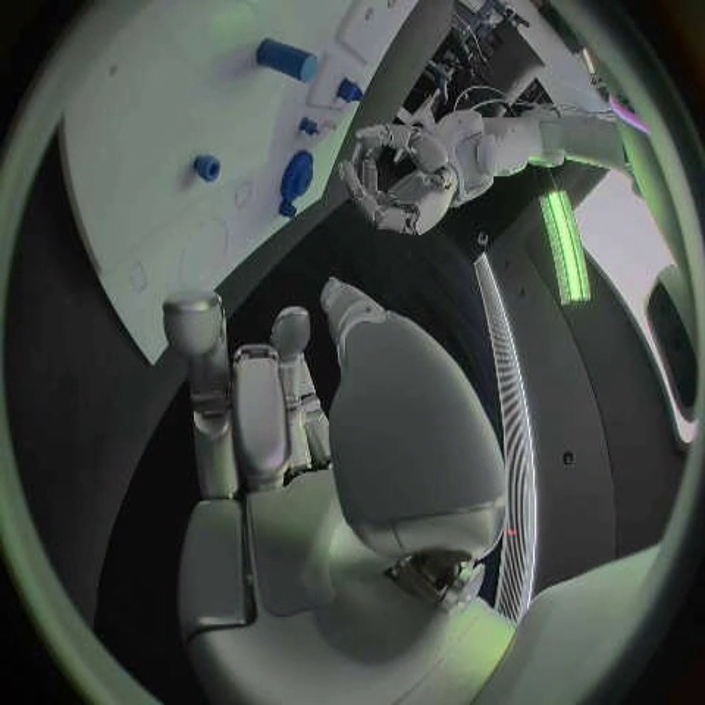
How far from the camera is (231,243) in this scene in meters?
0.187

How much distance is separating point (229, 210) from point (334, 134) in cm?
20.8

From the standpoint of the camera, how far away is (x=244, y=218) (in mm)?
183

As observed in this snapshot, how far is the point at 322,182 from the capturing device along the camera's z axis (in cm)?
33.7

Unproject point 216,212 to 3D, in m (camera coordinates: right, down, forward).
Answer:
(-0.116, -0.100, 0.137)

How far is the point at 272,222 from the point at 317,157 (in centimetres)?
11.0

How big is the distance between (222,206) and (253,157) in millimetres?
46

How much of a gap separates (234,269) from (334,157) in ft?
0.821

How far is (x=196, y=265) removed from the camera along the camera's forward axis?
149mm

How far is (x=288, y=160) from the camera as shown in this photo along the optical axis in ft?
0.619

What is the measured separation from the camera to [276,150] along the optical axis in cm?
15.8

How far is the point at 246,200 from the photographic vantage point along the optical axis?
0.167 m

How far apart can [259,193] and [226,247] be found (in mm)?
60

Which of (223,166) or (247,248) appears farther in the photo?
(247,248)

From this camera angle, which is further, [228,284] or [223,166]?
[228,284]

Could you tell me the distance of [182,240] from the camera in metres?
0.117

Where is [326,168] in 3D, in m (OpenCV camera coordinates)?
(-0.037, -0.274, 0.306)

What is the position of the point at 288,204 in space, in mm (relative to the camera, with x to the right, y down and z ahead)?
(-81, -165, 241)

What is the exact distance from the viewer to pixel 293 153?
0.185 metres

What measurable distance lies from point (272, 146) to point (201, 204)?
8.7cm
